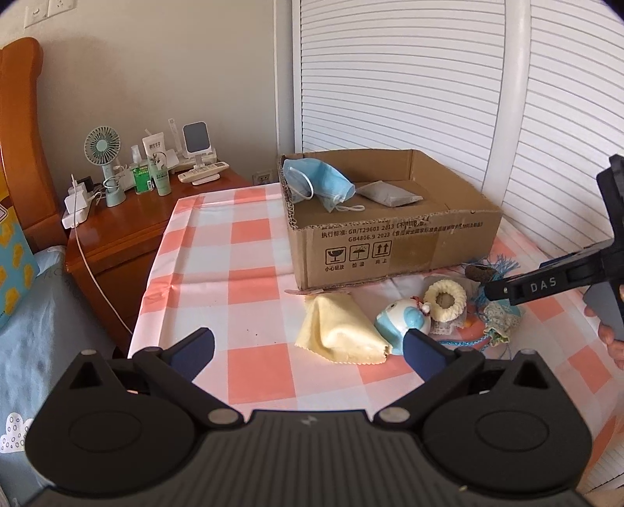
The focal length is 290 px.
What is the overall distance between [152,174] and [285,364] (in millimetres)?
603

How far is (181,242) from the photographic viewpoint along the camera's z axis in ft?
1.251

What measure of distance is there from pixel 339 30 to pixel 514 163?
0.624 m

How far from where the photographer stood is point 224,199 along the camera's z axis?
0.485 meters

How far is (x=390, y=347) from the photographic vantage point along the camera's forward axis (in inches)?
8.50

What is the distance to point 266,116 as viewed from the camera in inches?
38.70

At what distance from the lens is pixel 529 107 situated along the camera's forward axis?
0.343 meters

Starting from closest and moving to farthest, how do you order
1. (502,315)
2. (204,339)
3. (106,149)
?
(204,339) < (502,315) < (106,149)

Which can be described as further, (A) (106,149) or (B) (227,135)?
(B) (227,135)

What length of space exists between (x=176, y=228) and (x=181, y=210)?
0.202 feet

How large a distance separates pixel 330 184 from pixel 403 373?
28.4 centimetres

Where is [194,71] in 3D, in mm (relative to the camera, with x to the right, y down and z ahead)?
(-369, -619, 740)

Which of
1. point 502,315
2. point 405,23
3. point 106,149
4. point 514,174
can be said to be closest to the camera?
point 502,315

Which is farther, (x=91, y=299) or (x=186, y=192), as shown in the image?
(x=186, y=192)

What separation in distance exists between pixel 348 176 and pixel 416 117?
0.959 ft

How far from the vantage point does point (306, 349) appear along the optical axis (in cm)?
25.6

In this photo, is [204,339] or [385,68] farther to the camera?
[385,68]

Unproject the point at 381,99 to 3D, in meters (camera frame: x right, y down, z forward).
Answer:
(0.193, -0.429, 0.665)

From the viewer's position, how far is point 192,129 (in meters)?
0.656

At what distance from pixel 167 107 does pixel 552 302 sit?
1.062 m

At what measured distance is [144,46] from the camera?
1.958 ft

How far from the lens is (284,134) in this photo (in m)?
1.048

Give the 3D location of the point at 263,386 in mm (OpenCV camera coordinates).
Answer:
(-37, 104, 225)
